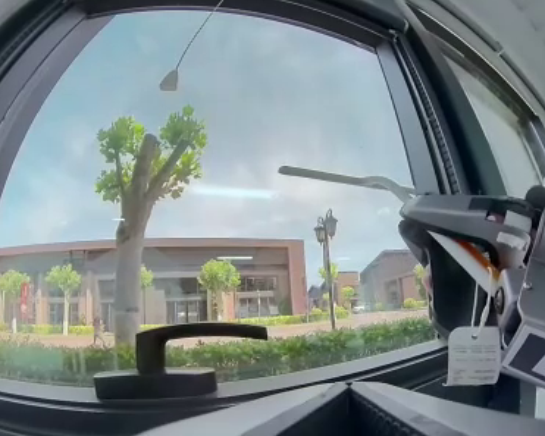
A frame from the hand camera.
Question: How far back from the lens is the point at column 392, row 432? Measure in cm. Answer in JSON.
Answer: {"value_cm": 4.6}

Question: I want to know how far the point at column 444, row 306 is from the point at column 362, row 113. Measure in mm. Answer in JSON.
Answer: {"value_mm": 416}

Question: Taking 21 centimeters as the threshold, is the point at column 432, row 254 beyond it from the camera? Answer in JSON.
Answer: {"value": false}

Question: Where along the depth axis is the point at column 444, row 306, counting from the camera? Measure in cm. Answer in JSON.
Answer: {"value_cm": 12.5}

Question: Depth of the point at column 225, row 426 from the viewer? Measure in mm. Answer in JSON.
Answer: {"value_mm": 57}

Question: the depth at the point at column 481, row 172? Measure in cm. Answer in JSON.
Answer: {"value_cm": 26.3}

